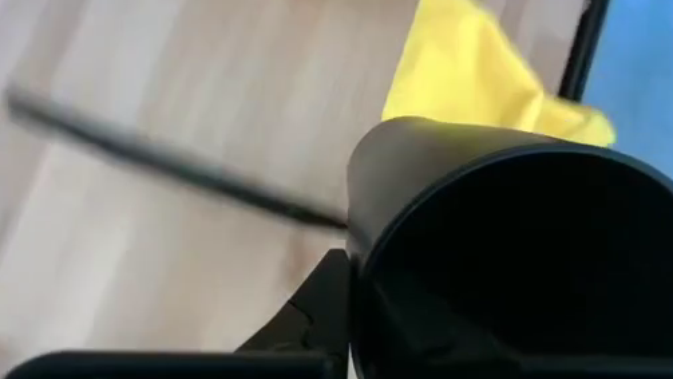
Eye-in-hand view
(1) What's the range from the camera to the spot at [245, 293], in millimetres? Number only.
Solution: 409
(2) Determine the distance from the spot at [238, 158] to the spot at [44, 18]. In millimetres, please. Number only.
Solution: 270
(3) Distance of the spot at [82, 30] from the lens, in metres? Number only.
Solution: 0.252
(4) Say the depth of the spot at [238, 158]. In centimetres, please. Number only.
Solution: 27.2
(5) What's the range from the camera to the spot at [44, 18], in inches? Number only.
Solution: 15.0
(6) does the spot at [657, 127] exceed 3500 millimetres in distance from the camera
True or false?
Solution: False
